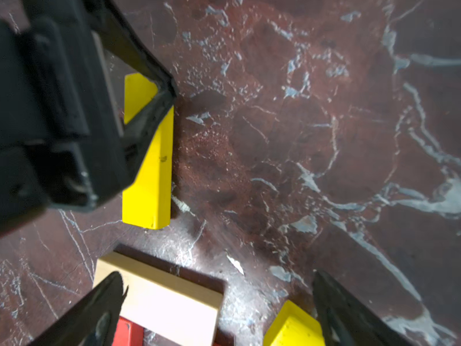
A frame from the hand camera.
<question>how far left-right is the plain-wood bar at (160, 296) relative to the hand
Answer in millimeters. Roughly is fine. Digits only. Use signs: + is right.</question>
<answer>-37</answer>
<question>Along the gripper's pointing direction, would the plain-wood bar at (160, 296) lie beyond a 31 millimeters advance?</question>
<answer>No</answer>
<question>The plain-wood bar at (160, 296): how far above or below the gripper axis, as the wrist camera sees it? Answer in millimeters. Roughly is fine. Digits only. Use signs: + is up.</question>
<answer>-33</answer>
